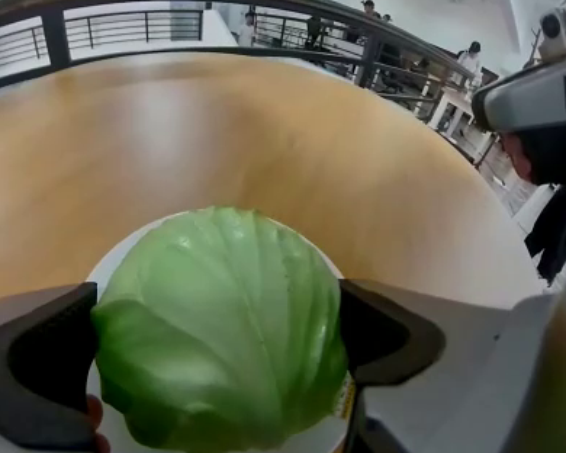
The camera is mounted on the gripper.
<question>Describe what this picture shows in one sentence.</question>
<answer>A green cabbage sits on a white plate between two dark gripper fingers, on a light-wood table with railings and people in the background.</answer>
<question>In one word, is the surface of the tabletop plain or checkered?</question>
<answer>Plain</answer>
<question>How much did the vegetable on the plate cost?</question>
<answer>Can't tell from the photo.</answer>
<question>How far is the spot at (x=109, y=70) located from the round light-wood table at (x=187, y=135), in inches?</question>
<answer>14.9 in</answer>
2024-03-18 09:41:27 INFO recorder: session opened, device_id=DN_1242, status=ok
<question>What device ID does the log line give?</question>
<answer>The device ID is DN_1242.</answer>
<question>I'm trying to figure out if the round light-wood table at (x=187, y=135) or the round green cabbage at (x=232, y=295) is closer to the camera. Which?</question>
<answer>the round green cabbage</answer>
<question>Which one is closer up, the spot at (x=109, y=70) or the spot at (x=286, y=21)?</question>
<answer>the spot at (x=109, y=70)</answer>
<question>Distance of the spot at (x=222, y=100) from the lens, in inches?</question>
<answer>11.2 in</answer>
